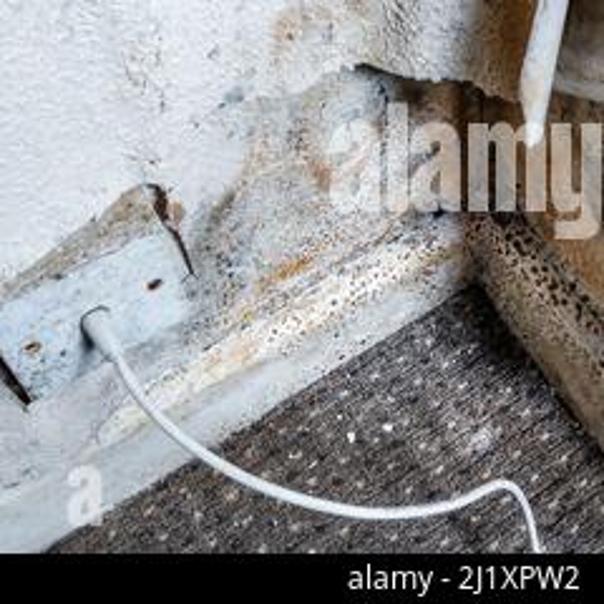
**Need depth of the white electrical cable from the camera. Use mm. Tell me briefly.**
It's 1058 mm away.

